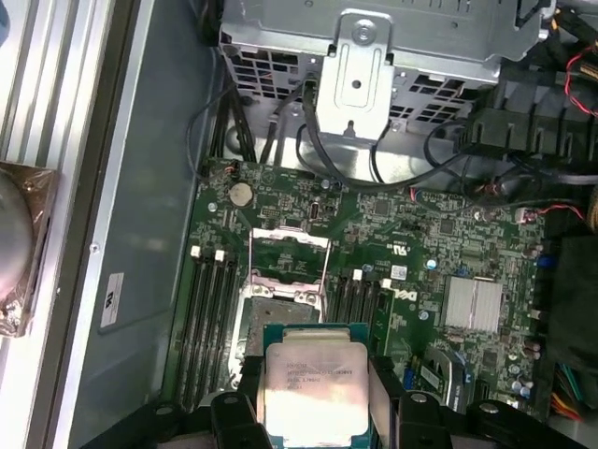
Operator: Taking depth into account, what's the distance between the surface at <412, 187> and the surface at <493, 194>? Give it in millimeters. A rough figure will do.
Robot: 73 millimeters
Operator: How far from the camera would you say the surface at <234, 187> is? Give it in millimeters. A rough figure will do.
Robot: 319 millimeters
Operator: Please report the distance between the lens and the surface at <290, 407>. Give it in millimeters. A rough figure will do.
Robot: 148 millimeters
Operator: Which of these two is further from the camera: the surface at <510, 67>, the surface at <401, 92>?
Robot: The surface at <401, 92>
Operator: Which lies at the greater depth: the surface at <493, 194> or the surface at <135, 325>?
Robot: The surface at <493, 194>
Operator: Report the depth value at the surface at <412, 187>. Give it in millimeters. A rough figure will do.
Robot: 312 millimeters
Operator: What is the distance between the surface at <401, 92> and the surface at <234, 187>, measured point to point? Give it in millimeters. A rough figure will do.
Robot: 155 millimeters
